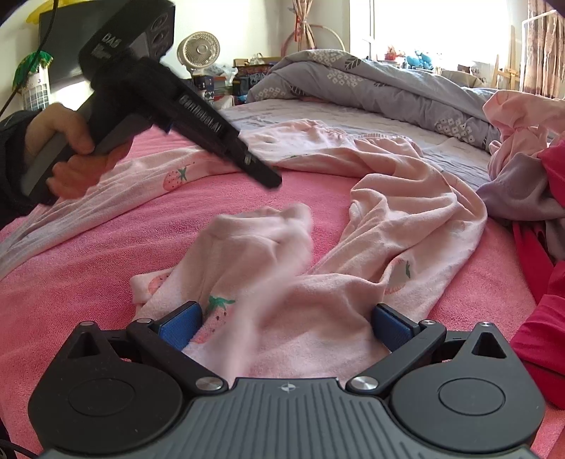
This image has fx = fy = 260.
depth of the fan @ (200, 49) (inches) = 48.4
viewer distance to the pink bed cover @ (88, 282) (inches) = 6.1
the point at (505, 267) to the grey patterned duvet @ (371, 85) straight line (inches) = 32.0
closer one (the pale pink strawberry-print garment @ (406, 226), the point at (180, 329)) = point at (180, 329)
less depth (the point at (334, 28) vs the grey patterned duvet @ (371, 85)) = grey patterned duvet @ (371, 85)
